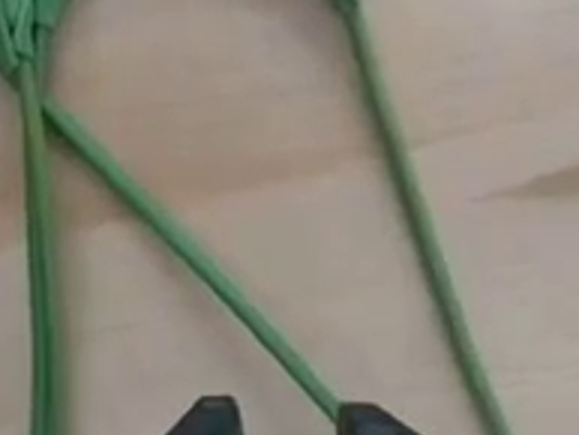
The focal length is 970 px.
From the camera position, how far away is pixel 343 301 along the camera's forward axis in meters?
0.245

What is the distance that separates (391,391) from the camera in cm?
24.9

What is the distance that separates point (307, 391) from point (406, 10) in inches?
3.79

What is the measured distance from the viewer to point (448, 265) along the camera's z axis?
0.247m

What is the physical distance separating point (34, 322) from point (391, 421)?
0.152 m

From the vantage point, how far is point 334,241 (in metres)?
0.243

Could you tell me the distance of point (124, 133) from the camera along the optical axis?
0.233m

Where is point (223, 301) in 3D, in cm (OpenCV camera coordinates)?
(-1.7, 2.1, 24.0)

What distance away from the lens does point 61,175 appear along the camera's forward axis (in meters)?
0.233

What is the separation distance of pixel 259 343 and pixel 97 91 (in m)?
0.074

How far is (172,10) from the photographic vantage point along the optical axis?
0.231 m

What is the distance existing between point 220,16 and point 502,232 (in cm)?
8.7

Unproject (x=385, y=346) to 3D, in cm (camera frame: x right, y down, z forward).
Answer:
(2.4, 3.3, 24.8)

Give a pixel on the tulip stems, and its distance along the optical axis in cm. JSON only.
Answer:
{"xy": [199, 268], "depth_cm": 23.8}

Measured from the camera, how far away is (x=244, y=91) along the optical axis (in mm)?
235
